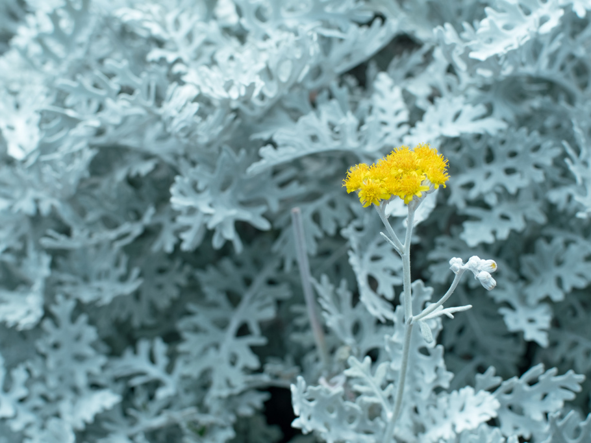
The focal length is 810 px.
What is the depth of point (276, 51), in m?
0.408
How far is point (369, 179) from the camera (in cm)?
28.7
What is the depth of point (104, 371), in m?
0.488
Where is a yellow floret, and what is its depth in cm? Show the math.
Position in the image: (397, 175)
Endpoints: (343, 185), (447, 163)
Apparent span = √((447 − 343)² + (185 − 163)²) = 106 px
Physical span ≈ 3.8 cm
Distance from the camera = focal length × physical span / apparent span = 810 × 3.8 / 106 = 29.0 cm
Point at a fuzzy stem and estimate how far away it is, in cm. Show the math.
Position in the image: (308, 287)
Endpoints: (293, 209), (325, 373)
Apparent span = √((325 − 293)² + (373 − 209)²) = 167 px
Physical span ≈ 8.6 cm
Distance from the camera = focal length × physical span / apparent span = 810 × 8.6 / 167 = 41.7 cm
